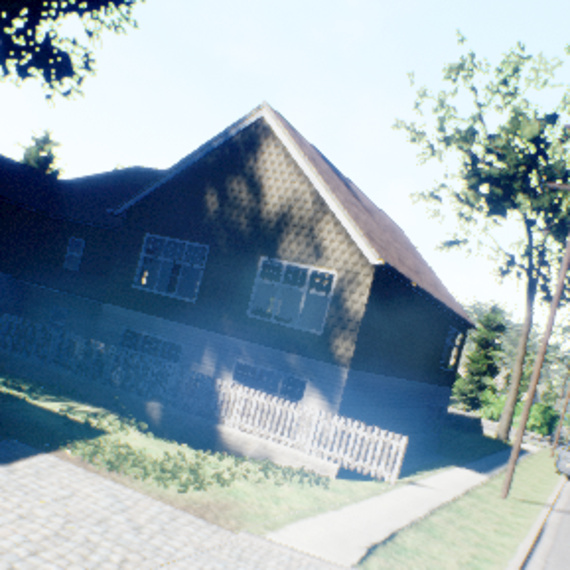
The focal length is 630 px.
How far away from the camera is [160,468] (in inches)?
456

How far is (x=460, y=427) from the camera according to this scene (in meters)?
37.9

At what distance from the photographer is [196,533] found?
8653mm

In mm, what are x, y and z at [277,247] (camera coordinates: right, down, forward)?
(-196, -1086, 21189)

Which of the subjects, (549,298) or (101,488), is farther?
(549,298)

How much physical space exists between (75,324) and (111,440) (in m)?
19.5

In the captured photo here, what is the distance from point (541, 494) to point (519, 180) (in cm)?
2306

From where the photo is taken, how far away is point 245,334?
69.2ft

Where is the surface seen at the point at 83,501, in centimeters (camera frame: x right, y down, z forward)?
(-286, 315, 889)

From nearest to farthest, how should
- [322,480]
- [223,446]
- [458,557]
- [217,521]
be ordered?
1. [217,521]
2. [458,557]
3. [322,480]
4. [223,446]

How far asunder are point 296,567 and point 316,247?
13367 mm

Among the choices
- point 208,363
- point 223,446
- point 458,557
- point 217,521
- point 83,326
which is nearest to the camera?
point 217,521

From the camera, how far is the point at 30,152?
55.0 m

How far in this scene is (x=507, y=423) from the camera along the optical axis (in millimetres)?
38390

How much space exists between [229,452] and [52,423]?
5.71 metres

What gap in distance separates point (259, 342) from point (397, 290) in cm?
509

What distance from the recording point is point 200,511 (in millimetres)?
9681

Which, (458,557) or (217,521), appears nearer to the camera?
(217,521)

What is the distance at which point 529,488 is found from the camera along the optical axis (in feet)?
65.8

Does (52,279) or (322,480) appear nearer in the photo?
(322,480)

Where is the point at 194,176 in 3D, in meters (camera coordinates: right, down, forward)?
(-3.15, -3.68, 23.29)

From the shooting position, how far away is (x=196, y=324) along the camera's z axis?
72.4 ft

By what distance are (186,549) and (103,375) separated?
1318cm
